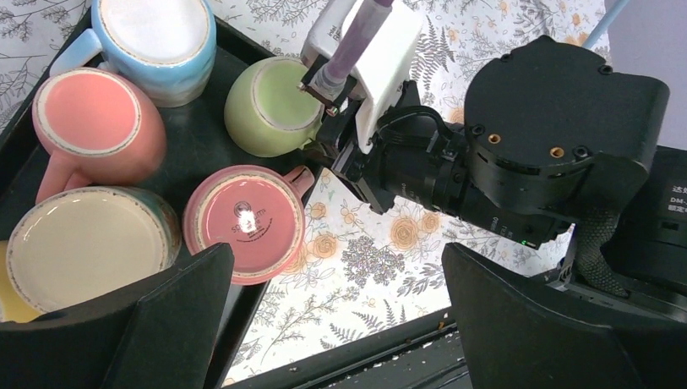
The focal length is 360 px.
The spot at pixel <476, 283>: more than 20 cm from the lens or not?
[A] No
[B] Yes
A
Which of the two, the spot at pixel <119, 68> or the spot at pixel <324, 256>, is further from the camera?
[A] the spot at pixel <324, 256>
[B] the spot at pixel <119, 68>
A
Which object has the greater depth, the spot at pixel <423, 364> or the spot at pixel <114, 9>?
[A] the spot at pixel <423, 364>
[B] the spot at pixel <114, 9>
A
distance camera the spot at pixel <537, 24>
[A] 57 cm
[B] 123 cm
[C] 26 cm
A
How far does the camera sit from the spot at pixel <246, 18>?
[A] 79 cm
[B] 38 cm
B
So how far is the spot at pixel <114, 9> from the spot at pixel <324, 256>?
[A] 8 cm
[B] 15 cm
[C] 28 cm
C
